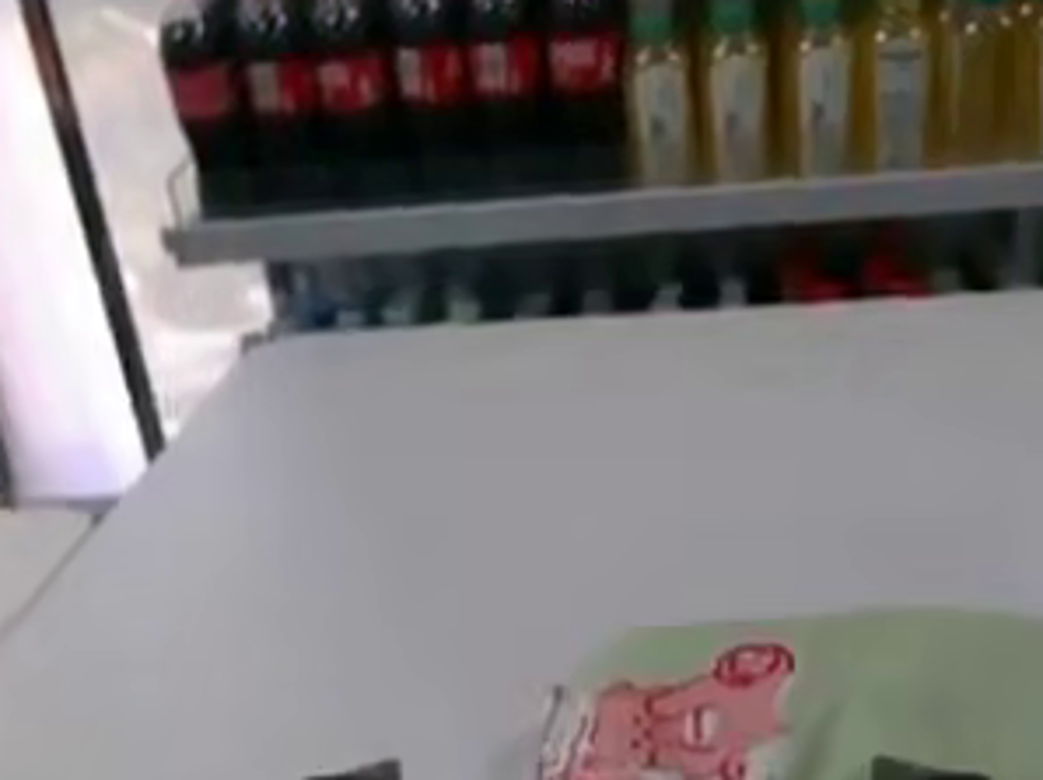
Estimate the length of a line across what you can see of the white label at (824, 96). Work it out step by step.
Actual size ≈ 11.0 cm
Opposite edges: (824, 47), (824, 173)
Size in pixels = 173 − 47 = 126 px
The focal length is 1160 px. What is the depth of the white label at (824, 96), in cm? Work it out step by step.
Distance = focal length × actual size ÷ size in pixels = 1160 × 11.0 ÷ 126 = 101.3 cm
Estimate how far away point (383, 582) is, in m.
0.400
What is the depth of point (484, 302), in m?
1.298
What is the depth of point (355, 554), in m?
0.418
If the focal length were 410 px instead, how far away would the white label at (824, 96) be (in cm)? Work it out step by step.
Distance = focal length × actual size ÷ size in pixels = 410 × 11.0 ÷ 126 = 35.8 cm
